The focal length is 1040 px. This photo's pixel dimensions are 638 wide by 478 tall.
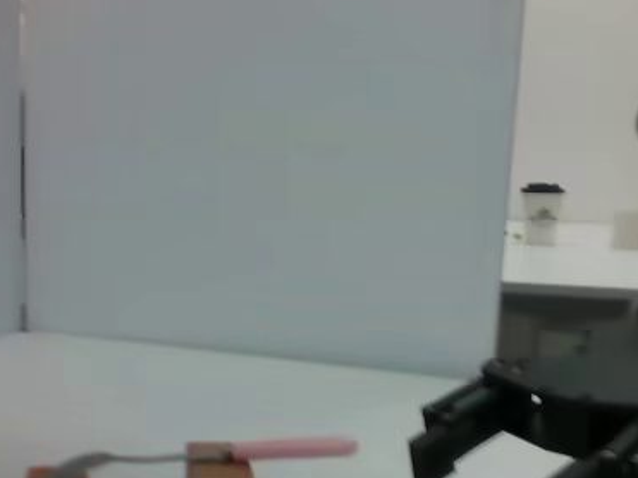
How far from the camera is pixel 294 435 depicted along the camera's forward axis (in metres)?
0.628

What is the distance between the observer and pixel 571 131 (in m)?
2.016

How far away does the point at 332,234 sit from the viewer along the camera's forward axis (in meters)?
0.813

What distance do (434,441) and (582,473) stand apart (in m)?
0.061

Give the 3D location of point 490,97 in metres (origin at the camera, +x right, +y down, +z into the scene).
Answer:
(0.123, -0.101, 0.775)

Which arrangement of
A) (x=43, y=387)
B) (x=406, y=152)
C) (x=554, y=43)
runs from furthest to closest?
(x=554, y=43) → (x=406, y=152) → (x=43, y=387)

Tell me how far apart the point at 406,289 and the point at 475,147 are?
118 millimetres

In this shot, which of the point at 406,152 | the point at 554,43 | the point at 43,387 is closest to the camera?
the point at 43,387

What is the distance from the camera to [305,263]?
0.821 metres

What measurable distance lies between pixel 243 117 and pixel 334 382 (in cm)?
21.7

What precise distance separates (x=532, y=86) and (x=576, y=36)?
114 mm

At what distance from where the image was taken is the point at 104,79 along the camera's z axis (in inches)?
32.87

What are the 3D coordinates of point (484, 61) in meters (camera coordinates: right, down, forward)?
(0.117, -0.127, 0.773)

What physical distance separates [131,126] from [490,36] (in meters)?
0.284

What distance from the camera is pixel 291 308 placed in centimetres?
82.9

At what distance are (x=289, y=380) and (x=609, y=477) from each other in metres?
0.458

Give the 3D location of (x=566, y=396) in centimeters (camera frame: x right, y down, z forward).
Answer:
(8.1, 5.2, 35.1)

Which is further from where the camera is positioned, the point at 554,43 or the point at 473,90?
the point at 554,43

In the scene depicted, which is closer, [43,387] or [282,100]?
[43,387]

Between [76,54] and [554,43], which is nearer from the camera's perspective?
[76,54]

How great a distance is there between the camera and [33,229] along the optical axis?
34.15 inches

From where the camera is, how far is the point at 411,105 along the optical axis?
787 mm

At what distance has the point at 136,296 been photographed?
33.73 inches
